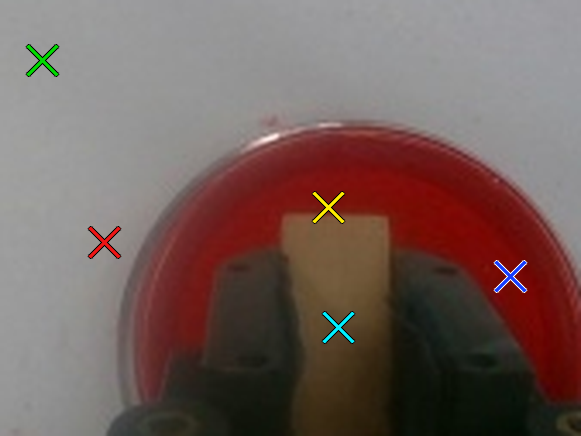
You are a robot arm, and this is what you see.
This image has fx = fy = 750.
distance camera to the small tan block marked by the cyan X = 9.9 cm
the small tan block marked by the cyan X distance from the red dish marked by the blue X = 4.4 cm
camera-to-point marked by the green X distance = 14.9 cm
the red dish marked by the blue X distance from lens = 12.9 cm
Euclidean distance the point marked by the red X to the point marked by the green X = 4.0 cm
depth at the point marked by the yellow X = 13.1 cm
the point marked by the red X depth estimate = 13.8 cm
